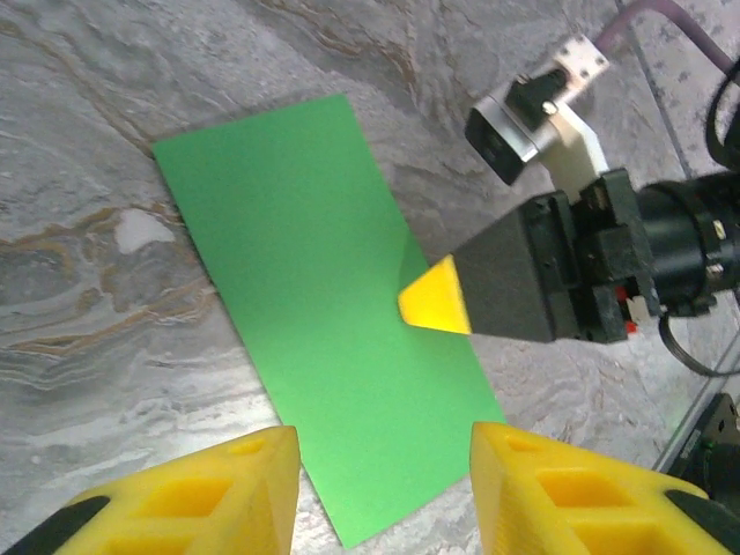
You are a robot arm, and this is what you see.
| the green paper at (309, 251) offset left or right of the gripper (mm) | left 36 |
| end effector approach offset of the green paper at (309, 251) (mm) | 143 |
